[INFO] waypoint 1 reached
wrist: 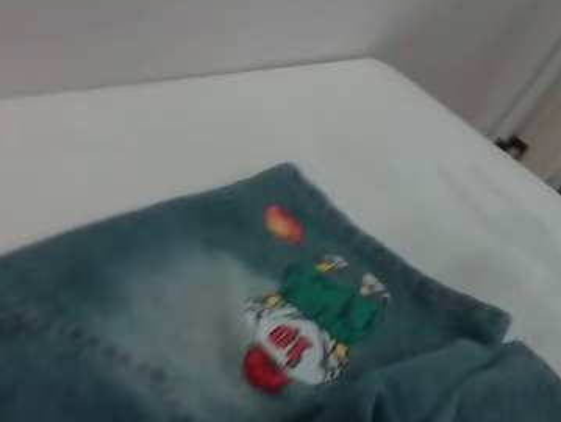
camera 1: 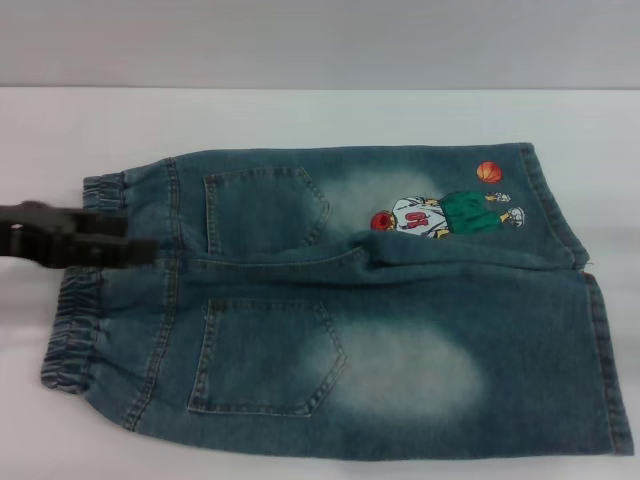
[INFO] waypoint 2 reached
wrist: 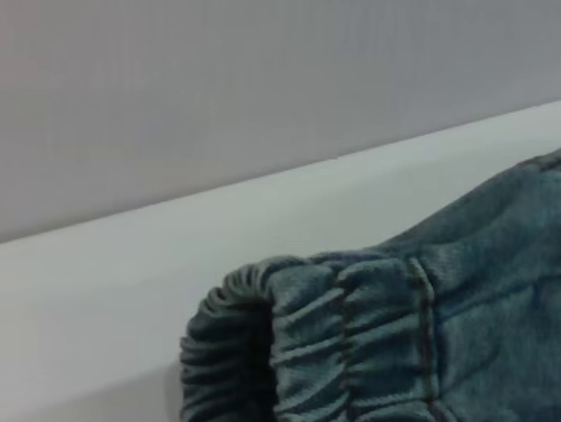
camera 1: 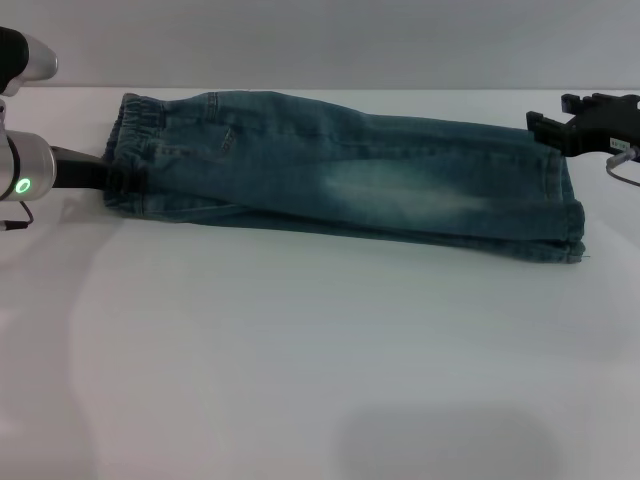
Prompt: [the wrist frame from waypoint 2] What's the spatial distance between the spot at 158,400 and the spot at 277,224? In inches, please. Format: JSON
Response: {"result_in": 3.1}

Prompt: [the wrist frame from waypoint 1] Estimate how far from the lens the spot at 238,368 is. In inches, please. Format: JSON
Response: {"result_in": 18.2}

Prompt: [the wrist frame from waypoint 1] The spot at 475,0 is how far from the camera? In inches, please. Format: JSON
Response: {"result_in": 41.4}

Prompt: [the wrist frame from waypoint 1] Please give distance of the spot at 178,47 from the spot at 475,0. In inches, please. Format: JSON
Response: {"result_in": 19.9}

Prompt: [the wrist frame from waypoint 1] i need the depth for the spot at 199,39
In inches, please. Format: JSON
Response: {"result_in": 26.0}

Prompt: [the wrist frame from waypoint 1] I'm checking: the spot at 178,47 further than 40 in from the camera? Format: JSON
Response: {"result": false}

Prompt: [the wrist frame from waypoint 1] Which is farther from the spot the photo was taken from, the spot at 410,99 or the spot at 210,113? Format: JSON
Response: {"result": "spot at 410,99"}

